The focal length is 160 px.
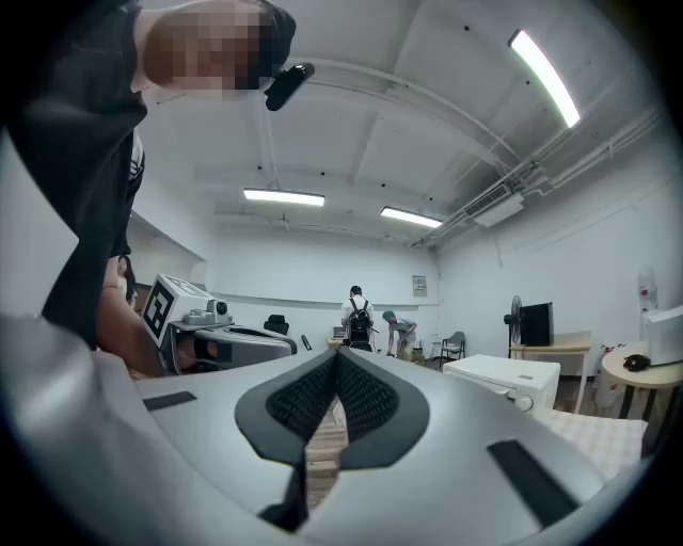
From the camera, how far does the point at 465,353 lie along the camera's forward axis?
285.5 centimetres

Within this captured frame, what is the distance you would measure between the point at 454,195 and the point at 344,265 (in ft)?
9.132

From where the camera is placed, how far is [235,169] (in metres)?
2.239

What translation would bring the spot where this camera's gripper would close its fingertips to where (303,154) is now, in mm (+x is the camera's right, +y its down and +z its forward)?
(-574, -1854, 2026)

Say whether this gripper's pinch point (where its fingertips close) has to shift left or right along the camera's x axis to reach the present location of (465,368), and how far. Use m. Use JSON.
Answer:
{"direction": "right", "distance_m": 0.494}

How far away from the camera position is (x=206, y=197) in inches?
105.19

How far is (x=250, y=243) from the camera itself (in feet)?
11.289

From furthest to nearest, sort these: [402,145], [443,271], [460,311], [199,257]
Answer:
1. [443,271]
2. [460,311]
3. [199,257]
4. [402,145]

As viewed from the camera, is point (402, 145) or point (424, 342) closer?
point (402, 145)

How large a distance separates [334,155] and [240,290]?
10.541 feet

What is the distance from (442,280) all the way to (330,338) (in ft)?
10.702

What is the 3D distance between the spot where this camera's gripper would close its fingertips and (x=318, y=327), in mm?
3432

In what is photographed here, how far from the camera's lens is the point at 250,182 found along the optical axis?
2.548 m

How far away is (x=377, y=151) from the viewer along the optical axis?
2.082m

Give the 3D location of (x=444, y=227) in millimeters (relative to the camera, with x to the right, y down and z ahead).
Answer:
(2356, -990, 3258)

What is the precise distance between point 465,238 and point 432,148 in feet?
7.804

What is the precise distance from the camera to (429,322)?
3.757m

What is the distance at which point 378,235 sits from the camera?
366.2 centimetres

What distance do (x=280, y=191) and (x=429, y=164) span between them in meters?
2.400

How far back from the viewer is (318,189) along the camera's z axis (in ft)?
9.178

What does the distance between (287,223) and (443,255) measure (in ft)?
13.232

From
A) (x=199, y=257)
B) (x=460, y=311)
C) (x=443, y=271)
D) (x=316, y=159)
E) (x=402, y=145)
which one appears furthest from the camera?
(x=443, y=271)

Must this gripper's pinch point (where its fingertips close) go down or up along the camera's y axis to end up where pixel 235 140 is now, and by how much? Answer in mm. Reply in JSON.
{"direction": "up", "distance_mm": 2012}

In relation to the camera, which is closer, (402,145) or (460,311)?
(402,145)

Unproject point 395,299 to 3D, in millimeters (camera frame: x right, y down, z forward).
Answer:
(1299, 681, 3736)

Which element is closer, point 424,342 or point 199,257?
point 199,257

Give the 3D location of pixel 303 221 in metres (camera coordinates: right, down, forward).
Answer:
(-0.840, -1.106, 3.450)
